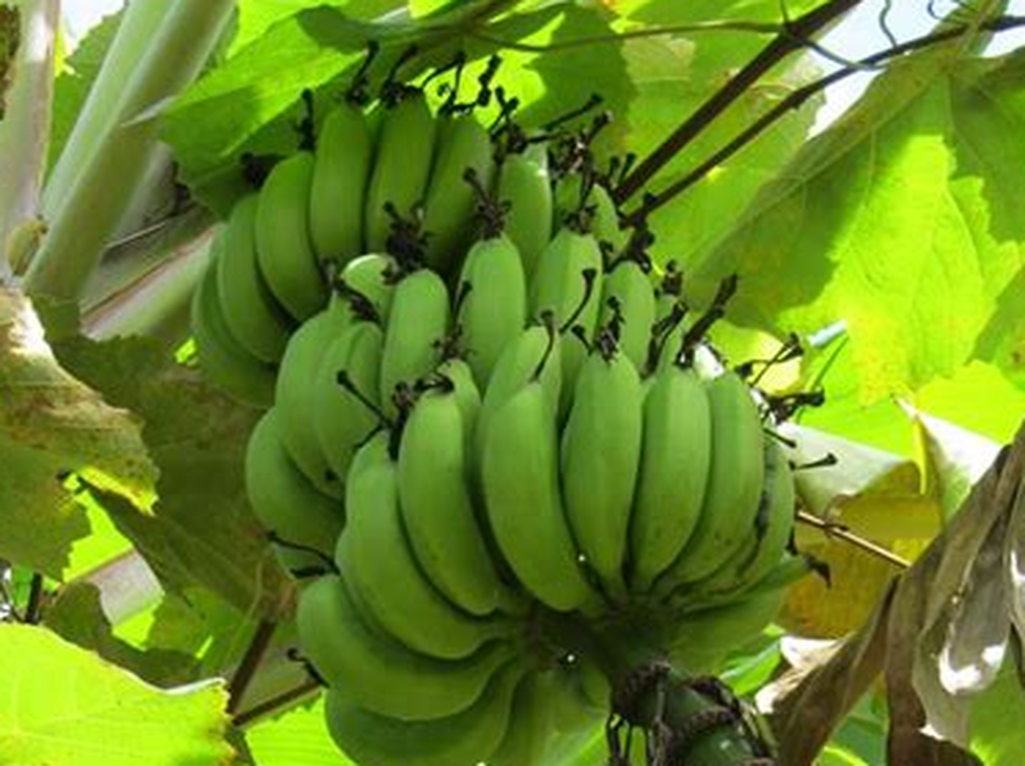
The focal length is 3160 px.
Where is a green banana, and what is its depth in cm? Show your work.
Position in the image: (603, 462)
Opposite edges: (605, 355), (608, 591)
Size in the image = √((608 − 605)² + (591 − 355)²) = 236 px
Real size ≈ 12.9 cm
Distance = focal length × real size ÷ size in the image = 3160 × 12.9 ÷ 236 = 172.7 cm
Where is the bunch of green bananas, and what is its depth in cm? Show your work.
Position in the image: (482, 435)
Opposite edges: (339, 105), (603, 709)
Size in the image = √((603 − 339)² + (709 − 105)²) = 659 px
Real size ≈ 37.9 cm
Distance = focal length × real size ÷ size in the image = 3160 × 37.9 ÷ 659 = 181.7 cm
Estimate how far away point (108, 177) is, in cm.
207.8
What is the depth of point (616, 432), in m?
1.733
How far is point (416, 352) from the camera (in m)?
1.801
